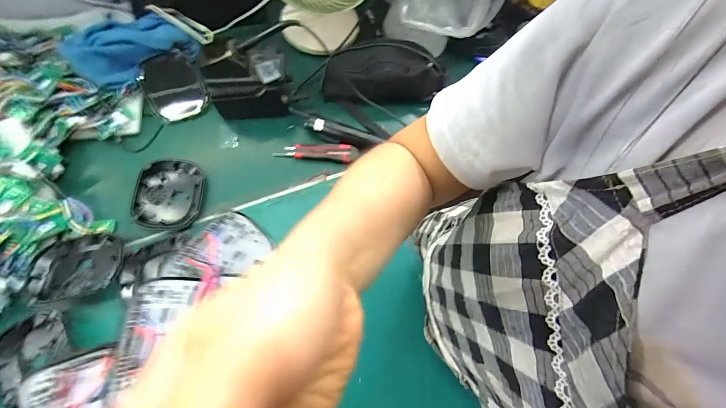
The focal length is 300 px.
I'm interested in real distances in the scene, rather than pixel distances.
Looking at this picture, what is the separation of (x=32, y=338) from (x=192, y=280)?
47.0 cm

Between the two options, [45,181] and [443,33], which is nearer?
[45,181]

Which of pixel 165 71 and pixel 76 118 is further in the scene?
pixel 165 71

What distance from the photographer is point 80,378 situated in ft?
0.969

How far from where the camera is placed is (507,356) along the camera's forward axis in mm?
280

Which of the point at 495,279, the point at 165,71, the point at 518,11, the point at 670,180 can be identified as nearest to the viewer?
the point at 670,180

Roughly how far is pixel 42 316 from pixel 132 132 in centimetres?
36.4

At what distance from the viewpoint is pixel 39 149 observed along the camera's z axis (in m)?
0.557

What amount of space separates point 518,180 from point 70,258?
2.356 feet

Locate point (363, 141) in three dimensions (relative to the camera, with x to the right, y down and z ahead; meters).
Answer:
(0.002, -0.136, 0.664)

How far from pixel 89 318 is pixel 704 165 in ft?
2.568

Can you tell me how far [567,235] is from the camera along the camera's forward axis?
207 millimetres

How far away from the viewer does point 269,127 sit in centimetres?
68.5

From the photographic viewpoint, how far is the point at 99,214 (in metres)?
0.600

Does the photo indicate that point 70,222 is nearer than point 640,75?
No

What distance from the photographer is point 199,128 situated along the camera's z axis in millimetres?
659

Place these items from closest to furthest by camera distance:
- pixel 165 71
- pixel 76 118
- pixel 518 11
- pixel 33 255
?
pixel 33 255 < pixel 76 118 < pixel 165 71 < pixel 518 11

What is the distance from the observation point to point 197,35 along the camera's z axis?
710 millimetres

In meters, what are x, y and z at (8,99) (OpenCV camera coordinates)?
(-0.665, -0.196, 0.571)

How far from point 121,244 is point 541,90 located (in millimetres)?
666

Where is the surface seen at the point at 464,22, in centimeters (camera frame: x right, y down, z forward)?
(24.8, -44.4, 74.6)

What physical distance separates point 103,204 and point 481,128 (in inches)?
28.31

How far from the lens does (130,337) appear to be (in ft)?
0.793
